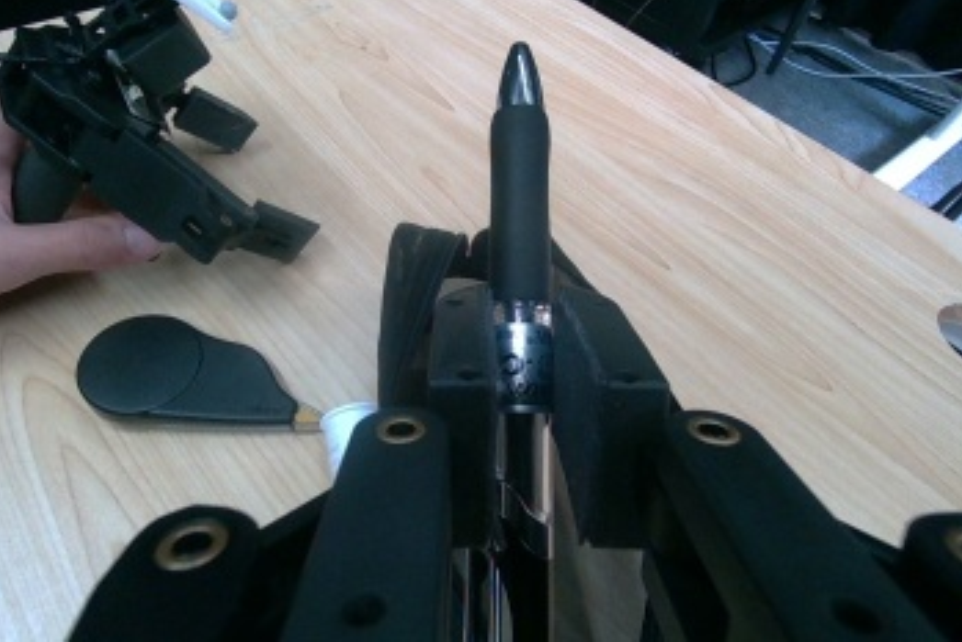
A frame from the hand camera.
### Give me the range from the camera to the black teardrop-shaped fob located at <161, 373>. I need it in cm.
24.1 cm, roughly.

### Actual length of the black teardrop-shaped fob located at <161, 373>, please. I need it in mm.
It's about 76 mm long.

